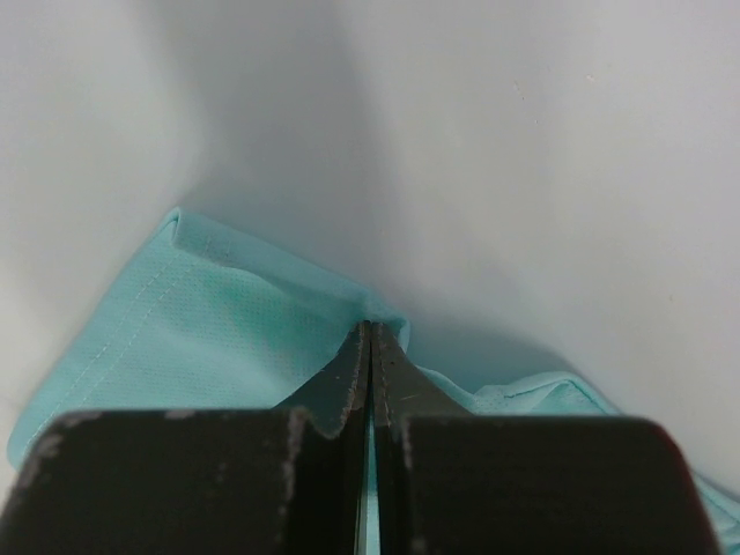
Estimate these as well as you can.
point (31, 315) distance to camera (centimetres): 16
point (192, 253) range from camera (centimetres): 16
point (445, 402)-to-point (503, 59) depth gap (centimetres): 4
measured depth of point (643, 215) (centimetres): 13
